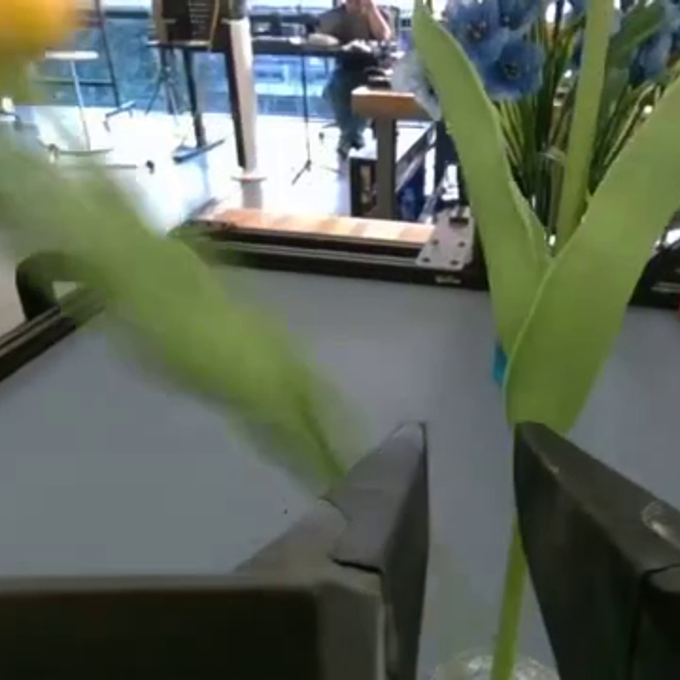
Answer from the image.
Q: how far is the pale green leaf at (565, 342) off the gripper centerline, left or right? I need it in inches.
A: 0.8 in to the right
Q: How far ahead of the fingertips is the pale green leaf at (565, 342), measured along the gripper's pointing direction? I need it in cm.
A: 1.8 cm
